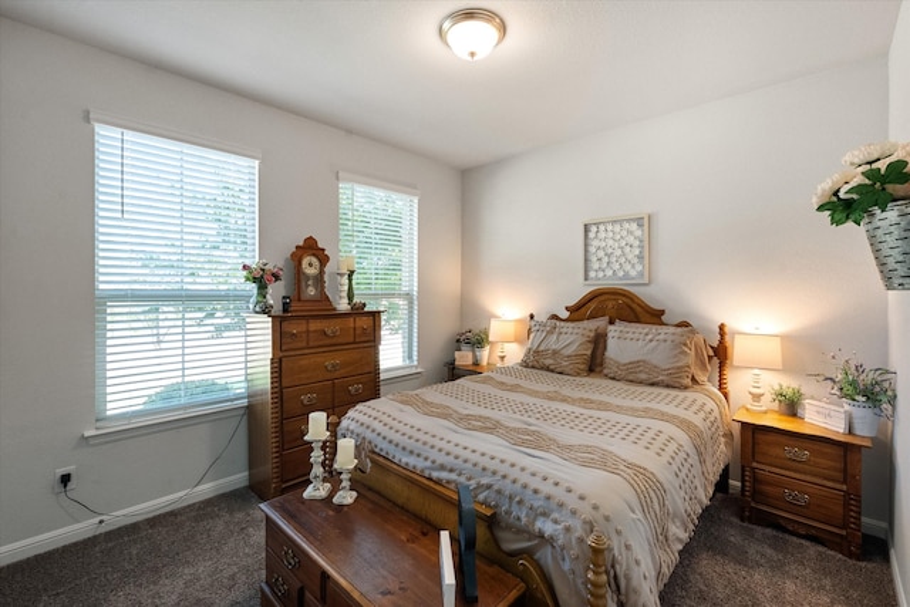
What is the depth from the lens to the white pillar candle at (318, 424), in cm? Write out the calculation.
Opposite edges: (316, 411), (316, 440)
True size across the view ≈ 12.4 cm
Size in pixels = 440 - 411 = 29 px
Focal length ≈ 410 px
Depth = focal length · true size / size in pixels = 410 · 12.4 / 29 = 175.3 cm
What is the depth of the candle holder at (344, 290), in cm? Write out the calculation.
Opposite edges: (343, 271), (343, 310)
True size across the view ≈ 30.3 cm
Size in pixels = 310 - 271 = 39 px
Depth = focal length · true size / size in pixels = 410 · 30.3 / 39 = 318.5 cm
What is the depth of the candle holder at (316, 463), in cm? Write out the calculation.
Opposite edges: (316, 417), (316, 499)
True size across the view ≈ 35.2 cm
Size in pixels = 499 - 417 = 82 px
Depth = focal length · true size / size in pixels = 410 · 35.2 / 82 = 176.0 cm
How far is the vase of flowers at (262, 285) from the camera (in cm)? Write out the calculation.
Opposite edges: (262, 260), (262, 314)
True size across the view ≈ 35.7 cm
Size in pixels = 314 - 260 = 54 px
Depth = focal length · true size / size in pixels = 410 · 35.7 / 54 = 271.1 cm
